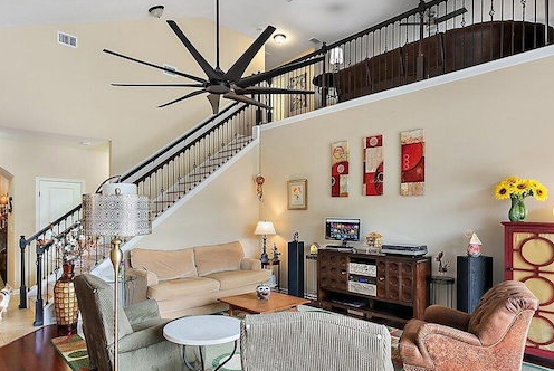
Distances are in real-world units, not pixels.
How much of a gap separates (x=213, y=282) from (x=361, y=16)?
6204 millimetres

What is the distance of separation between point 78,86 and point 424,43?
5.68m

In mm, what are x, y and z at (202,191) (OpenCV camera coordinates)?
(-1339, 116, 6575)

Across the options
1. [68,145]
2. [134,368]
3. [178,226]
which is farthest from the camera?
[68,145]

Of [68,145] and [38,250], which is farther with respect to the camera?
[68,145]

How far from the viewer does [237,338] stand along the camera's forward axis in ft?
8.97

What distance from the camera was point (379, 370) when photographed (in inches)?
67.8

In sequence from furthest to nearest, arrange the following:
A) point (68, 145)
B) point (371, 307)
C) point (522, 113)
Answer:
point (68, 145), point (371, 307), point (522, 113)

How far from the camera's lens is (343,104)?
19.9 ft

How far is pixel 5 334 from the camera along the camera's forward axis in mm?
4378

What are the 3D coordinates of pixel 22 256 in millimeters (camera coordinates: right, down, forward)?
(-3775, 1055, 5317)

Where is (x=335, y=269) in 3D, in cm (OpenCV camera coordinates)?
(88, 128, 556)

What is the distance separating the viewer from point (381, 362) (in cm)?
172

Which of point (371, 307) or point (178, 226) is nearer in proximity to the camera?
point (371, 307)

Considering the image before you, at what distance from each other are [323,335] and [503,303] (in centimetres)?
180

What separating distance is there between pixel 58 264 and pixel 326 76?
574 centimetres

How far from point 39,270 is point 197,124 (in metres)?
4.35

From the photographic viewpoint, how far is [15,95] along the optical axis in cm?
574

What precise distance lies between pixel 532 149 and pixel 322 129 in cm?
306

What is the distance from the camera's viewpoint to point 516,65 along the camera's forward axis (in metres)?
4.34

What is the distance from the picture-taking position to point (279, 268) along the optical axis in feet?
22.7

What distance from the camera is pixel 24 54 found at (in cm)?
580
